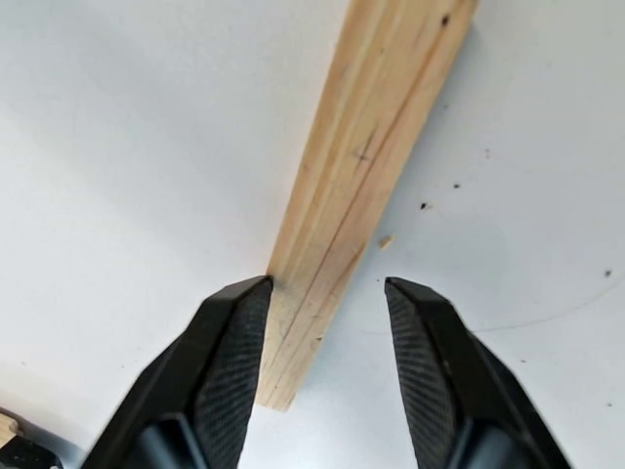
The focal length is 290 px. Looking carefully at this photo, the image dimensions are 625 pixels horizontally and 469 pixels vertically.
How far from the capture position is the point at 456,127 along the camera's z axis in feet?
0.274

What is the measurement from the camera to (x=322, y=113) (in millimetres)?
71

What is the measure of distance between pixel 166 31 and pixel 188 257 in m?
0.068

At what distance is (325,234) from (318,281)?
1.7 centimetres

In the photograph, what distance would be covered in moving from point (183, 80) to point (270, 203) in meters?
0.042

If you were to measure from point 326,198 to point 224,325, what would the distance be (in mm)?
42

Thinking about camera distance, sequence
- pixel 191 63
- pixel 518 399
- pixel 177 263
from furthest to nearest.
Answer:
pixel 177 263 > pixel 191 63 > pixel 518 399

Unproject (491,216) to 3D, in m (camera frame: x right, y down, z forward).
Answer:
(0.053, -0.013, 0.094)

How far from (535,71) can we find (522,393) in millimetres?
79

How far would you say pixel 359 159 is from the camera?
7.5 centimetres

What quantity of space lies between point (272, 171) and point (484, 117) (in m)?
0.063

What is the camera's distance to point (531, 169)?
0.087m

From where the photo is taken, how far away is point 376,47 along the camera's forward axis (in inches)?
2.51

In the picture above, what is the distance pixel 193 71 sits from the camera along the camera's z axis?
0.082m

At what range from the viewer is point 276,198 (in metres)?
0.100

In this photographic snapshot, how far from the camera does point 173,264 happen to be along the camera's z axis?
111mm

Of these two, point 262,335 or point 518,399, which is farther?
point 262,335

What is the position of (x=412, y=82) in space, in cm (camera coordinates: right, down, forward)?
(2.0, -4.0, 6.7)

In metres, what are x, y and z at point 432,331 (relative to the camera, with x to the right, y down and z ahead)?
(0.024, 0.016, 0.065)

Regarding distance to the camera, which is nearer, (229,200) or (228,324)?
(228,324)

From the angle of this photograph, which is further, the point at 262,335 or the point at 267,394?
the point at 267,394

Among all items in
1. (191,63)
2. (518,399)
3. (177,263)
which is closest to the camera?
(518,399)

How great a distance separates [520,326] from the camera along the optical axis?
110mm
